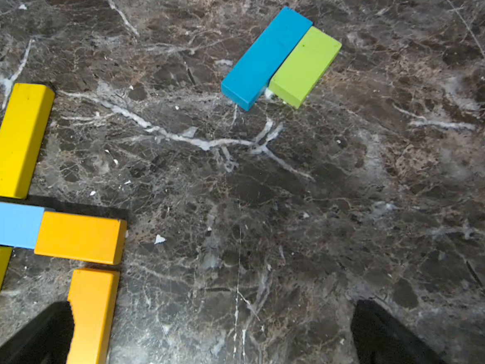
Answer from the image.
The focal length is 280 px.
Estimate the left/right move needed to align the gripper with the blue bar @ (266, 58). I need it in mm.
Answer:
right 47 millimetres
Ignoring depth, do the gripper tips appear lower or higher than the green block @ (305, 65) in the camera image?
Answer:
lower
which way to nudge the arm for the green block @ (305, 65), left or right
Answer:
right
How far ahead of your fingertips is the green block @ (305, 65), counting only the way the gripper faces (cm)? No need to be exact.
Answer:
around 17 centimetres
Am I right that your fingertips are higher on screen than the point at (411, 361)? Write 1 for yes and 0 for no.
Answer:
1
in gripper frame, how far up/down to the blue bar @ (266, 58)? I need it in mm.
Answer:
up 50 millimetres
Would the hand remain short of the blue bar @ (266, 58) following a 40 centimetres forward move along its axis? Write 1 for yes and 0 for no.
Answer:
0
